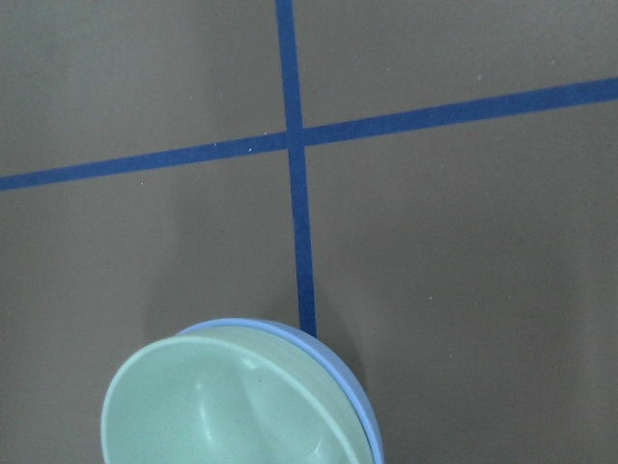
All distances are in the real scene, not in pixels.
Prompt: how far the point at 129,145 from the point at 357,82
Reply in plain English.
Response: The actual distance between the point at 129,145 and the point at 357,82 is close to 15.2 centimetres.

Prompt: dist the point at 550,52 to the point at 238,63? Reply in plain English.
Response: As the crow flies, the point at 550,52 to the point at 238,63 is 16.4 centimetres.

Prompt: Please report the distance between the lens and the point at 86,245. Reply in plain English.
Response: The z-distance from the camera to the point at 86,245 is 30.1 centimetres.

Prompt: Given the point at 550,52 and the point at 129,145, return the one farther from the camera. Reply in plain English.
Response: Of the two, the point at 550,52 and the point at 129,145, the farther is the point at 129,145.

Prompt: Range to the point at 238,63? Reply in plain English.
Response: From where the picture was taken, the point at 238,63 is about 26.0 centimetres away.

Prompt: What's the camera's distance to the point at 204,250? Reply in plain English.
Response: The distance from the camera to the point at 204,250 is 27.1 centimetres.

